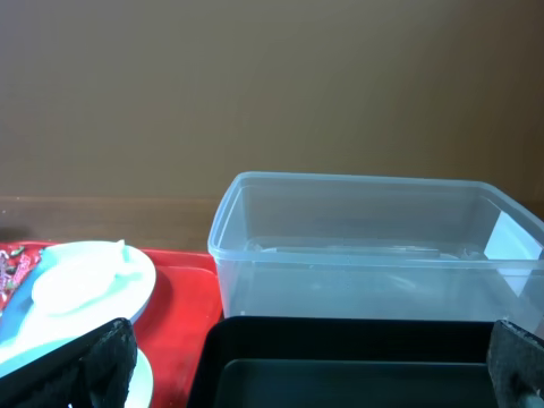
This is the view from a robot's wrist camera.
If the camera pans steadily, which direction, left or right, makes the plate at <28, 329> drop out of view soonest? right
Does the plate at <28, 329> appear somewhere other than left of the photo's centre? no
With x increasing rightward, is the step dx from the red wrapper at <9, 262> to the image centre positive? yes
